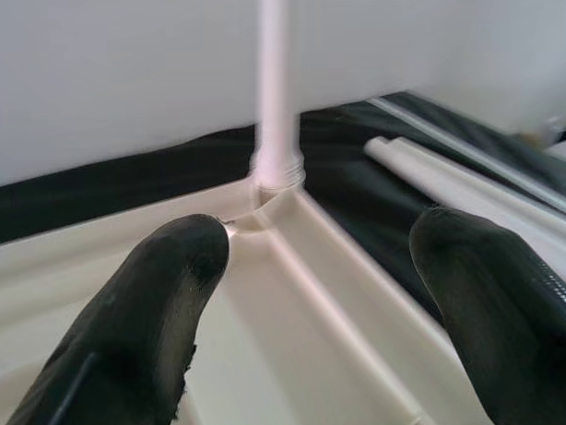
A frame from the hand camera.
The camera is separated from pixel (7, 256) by 29 cm.
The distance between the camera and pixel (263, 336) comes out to 24 cm.
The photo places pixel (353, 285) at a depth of 27 cm.
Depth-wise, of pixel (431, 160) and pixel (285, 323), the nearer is pixel (285, 323).
